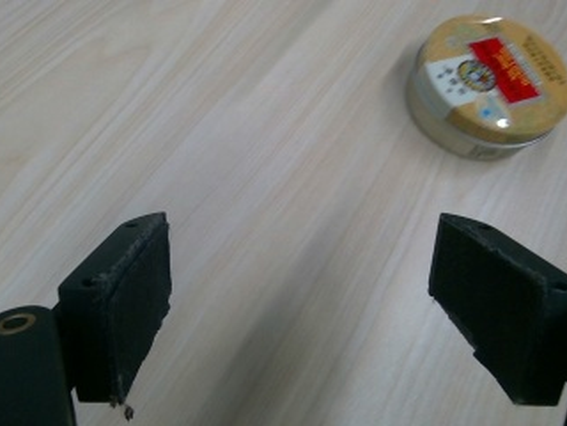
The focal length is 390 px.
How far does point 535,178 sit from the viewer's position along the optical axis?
0.189m

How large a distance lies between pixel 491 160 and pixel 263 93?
115 millimetres

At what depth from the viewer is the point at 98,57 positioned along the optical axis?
0.609 feet

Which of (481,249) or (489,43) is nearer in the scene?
(481,249)

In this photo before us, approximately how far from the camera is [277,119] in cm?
18.4

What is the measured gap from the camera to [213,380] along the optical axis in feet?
0.460

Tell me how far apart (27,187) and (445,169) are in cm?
18.7

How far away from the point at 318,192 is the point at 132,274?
0.359ft

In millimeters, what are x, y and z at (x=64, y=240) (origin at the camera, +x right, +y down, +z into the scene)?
(-89, 11, 151)

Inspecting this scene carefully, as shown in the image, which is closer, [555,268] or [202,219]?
[555,268]

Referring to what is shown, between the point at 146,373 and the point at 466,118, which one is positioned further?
the point at 466,118

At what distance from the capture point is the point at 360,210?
17.2cm

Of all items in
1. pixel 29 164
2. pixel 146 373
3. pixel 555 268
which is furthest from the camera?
pixel 29 164

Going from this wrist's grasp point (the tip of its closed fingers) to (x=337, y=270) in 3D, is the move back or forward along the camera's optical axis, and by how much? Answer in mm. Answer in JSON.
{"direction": "forward", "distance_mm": 47}

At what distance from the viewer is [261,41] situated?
20.1 centimetres

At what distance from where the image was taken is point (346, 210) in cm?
17.1

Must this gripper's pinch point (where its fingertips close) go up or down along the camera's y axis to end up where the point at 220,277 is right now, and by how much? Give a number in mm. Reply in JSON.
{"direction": "down", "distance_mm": 18}

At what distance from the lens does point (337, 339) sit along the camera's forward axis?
0.495 ft

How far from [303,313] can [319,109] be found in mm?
98

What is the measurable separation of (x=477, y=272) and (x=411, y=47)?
6.54 inches

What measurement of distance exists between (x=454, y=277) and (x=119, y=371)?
0.247ft

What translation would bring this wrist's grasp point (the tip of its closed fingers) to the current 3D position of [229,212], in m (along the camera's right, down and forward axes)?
(-0.028, -0.008, 0.050)

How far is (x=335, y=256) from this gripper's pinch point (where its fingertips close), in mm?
53

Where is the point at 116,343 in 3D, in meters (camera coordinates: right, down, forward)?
(-0.030, 0.023, 0.068)

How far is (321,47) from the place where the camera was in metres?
0.205

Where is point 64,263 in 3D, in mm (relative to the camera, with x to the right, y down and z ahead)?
(-87, 20, 148)

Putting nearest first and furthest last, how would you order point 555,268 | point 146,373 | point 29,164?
point 555,268, point 146,373, point 29,164
